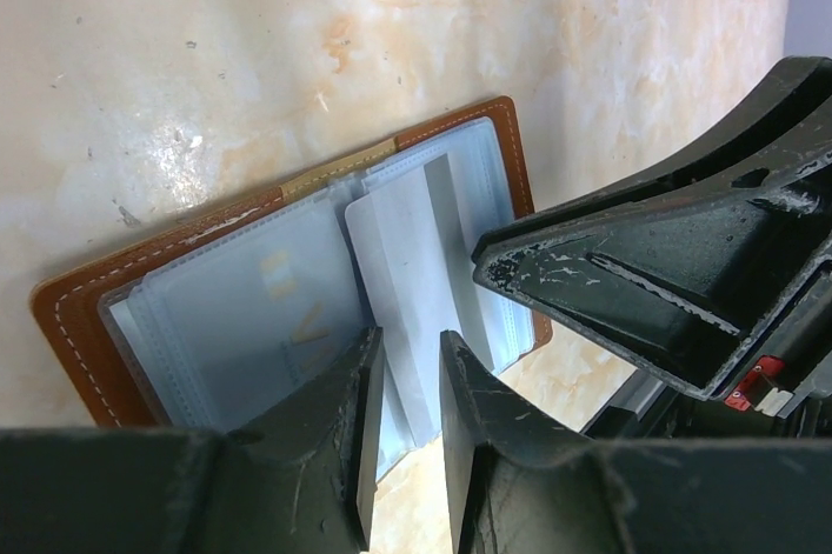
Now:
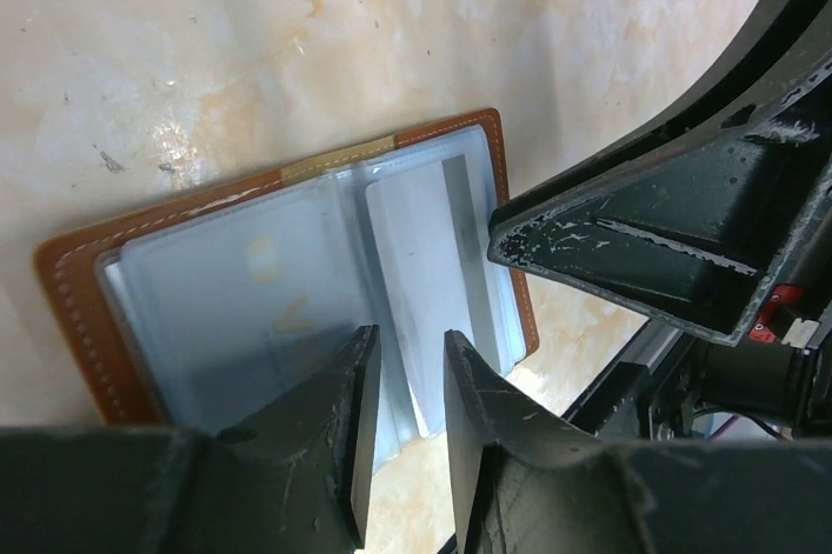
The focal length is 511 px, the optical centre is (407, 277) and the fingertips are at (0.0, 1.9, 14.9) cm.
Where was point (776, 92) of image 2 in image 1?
[791, 161]
